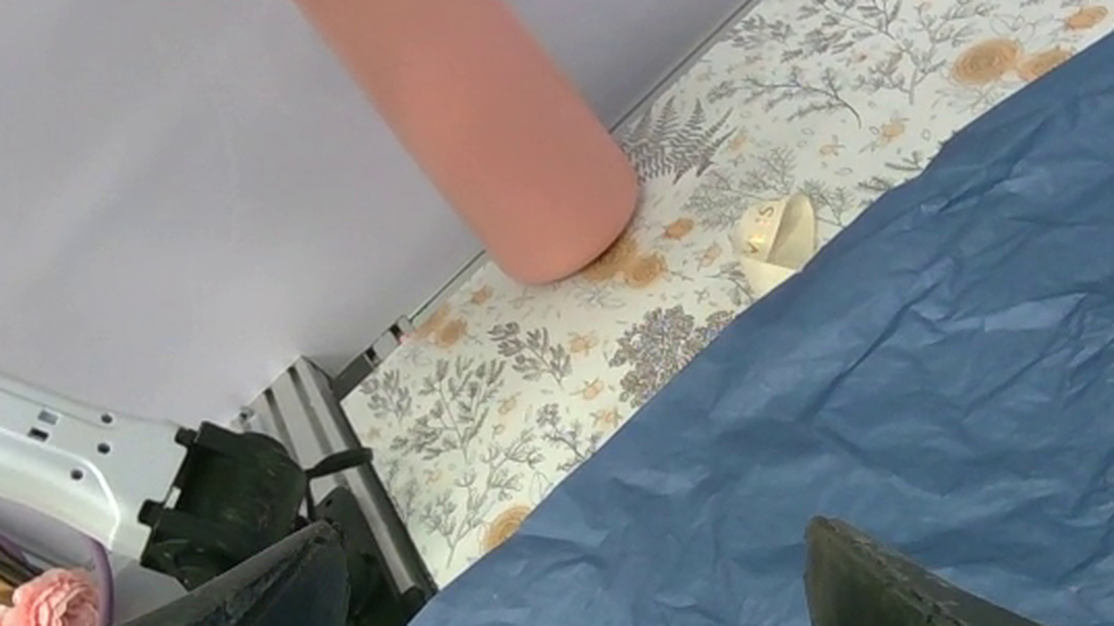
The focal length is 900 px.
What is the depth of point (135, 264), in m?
0.71
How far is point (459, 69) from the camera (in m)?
0.54
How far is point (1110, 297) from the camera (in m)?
0.39
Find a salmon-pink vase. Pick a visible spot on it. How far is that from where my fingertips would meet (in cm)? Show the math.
Where the fingertips would meet: at (574, 541), depth ≈ 14.9 cm
Salmon-pink vase: at (469, 90), depth ≈ 55.1 cm
Forward = object depth - fingertip depth = 55.1 - 14.9 = 40.2 cm
Right of the fingertips ≈ -6.6 cm
Down from the fingertips ≈ -22.8 cm
Distance = √(forward² + right² + down²) = √(40.2² + (-6.6)² + (-22.8)²) = 46.7 cm
